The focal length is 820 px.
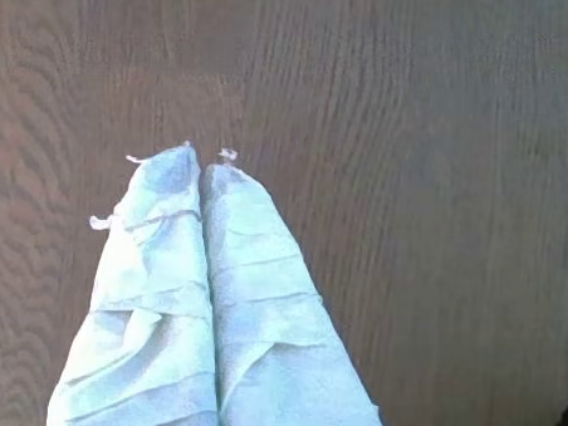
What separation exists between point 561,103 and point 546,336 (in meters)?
0.19

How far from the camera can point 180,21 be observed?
0.68 meters

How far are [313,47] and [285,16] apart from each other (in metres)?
0.03

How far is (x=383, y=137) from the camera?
706 millimetres

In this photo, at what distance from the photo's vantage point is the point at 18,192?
644 mm

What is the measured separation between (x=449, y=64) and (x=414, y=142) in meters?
0.07

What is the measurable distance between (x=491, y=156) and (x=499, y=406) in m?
0.20

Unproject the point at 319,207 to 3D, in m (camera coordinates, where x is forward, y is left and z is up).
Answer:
(0.692, -0.026, 0.004)

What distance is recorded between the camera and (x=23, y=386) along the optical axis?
63.2 cm

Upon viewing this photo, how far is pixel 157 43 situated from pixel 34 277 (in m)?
0.22

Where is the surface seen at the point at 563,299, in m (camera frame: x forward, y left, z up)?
(0.724, -0.221, -0.071)

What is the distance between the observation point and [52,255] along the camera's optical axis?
2.118 feet

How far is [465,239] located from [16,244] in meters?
0.37

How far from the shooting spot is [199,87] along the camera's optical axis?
68.0 centimetres

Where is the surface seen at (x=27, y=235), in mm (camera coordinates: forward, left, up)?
(643, 210, -18)

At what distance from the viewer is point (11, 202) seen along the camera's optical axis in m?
0.64

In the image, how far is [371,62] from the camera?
0.71 m

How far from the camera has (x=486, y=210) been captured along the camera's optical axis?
717 mm
